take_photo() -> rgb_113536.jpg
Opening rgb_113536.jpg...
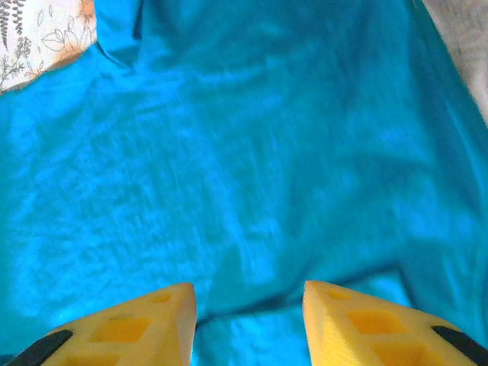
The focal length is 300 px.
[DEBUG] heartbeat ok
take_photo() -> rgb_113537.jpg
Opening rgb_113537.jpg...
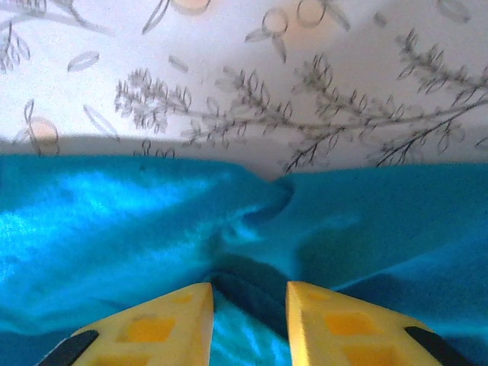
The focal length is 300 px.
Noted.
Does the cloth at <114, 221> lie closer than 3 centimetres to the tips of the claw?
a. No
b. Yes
a
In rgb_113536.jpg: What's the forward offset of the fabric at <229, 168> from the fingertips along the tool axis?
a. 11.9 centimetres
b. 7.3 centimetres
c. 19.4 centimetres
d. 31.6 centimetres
a
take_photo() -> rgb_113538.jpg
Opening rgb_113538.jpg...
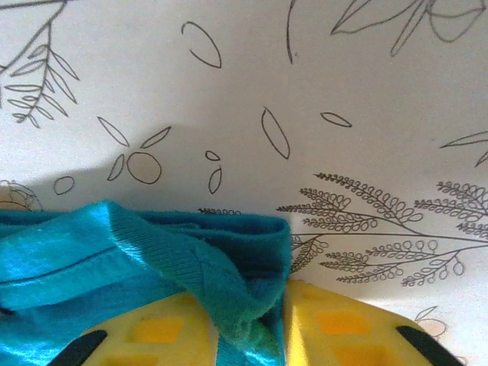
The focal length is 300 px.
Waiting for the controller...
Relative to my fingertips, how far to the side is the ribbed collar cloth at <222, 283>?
left by 0.7 centimetres
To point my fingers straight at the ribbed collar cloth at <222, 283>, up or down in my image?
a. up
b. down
a
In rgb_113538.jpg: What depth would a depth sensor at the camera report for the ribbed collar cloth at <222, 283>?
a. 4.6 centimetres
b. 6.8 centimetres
b
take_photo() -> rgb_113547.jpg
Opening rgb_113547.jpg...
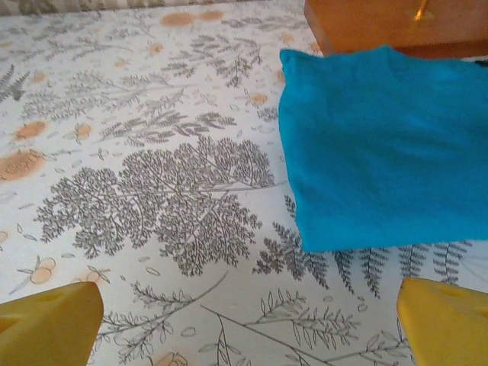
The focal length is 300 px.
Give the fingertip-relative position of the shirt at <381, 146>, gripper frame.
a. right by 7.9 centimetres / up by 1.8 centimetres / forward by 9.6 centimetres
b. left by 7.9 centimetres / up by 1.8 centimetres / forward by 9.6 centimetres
a
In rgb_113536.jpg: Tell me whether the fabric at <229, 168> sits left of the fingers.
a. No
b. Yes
b
